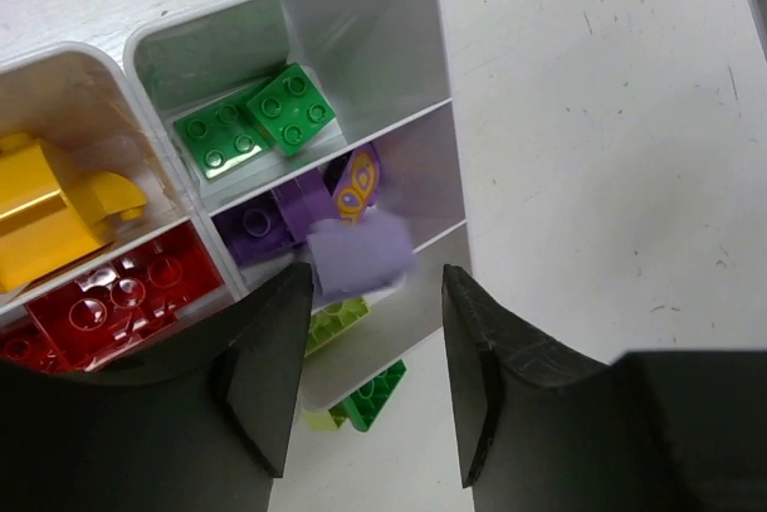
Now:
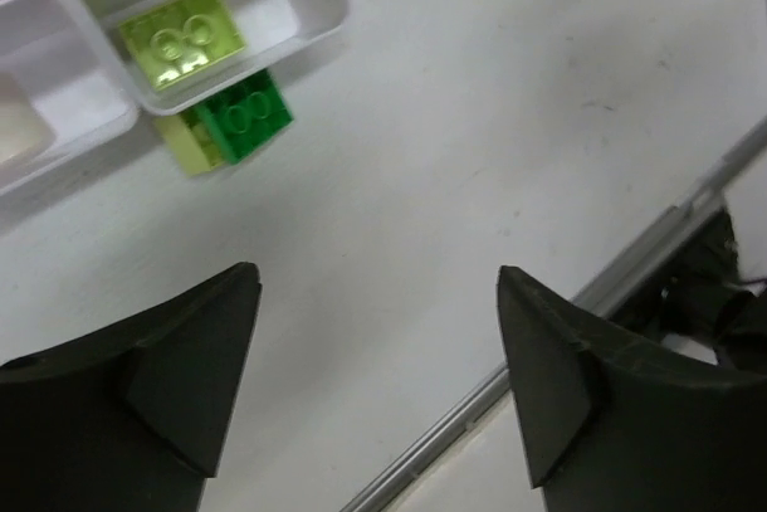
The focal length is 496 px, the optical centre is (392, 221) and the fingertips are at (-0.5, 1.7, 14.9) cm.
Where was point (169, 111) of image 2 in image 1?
[320, 409]
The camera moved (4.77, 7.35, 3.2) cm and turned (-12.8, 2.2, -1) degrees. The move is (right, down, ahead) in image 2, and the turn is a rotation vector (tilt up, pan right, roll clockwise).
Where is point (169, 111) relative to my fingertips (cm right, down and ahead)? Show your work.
Match in image 1: (320, 409)
Lens distortion: small
With the camera's turn undone = (320, 409) rotated by (12.8, -2.2, 1) degrees = (303, 290)
Disparity in y = 290 - 111 = 179 px
Pixels from centre = 290 - 221 = 69 px
Depth = (focal length × move down - pixels from centre × move ahead) / disparity = (496 × 7.35 - 69 × 3.2) / 179 = (3645.6 - 220.8) / 179 = 3424.8 / 179 = 19.1 cm
Right of the camera ≈ -8.8 cm
Down from the camera ≈ -4.3 cm
Offset = (right, down, depth) - fingertips = (-8.8, -4.3, 19.1) - (-0.5, 1.7, 14.9) = (-8.3, -6.0, 4.2) cm
Between the fingers? no
